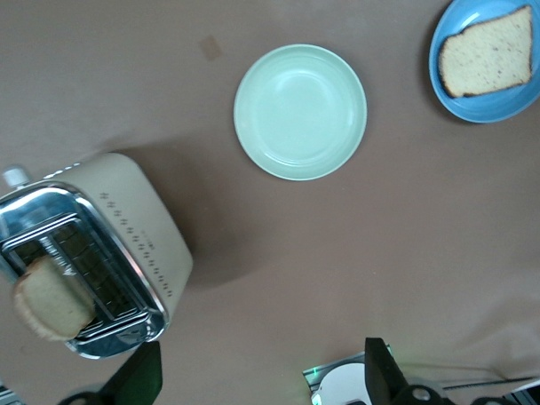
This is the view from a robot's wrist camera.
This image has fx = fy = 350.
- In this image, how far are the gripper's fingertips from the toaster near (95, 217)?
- 323 mm
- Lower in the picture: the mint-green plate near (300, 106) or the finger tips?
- the finger tips
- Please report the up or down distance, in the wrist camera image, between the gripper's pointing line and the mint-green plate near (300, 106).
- 199 mm up
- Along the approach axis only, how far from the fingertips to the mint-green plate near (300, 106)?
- 382 mm
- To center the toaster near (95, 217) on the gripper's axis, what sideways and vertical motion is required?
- 213 mm left, then 41 mm up
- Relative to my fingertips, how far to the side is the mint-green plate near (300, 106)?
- 30 mm right
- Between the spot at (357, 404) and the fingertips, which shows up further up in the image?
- the fingertips
